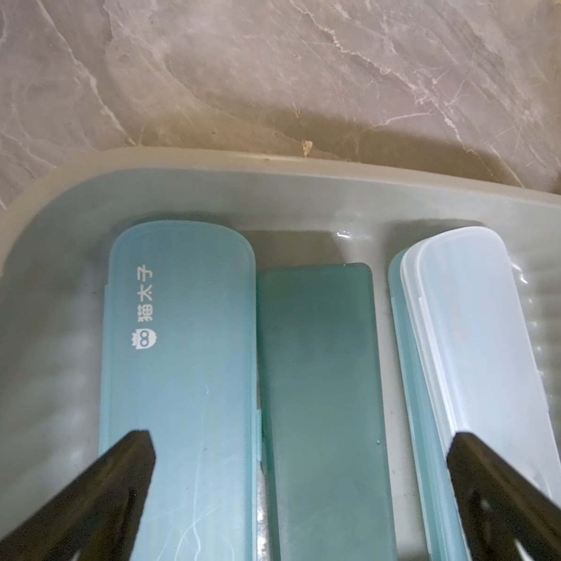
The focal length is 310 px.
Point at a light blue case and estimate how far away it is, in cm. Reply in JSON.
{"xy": [178, 318], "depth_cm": 15.9}
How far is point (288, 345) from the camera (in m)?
0.174
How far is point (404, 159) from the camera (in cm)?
24.0
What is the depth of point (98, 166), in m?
0.122
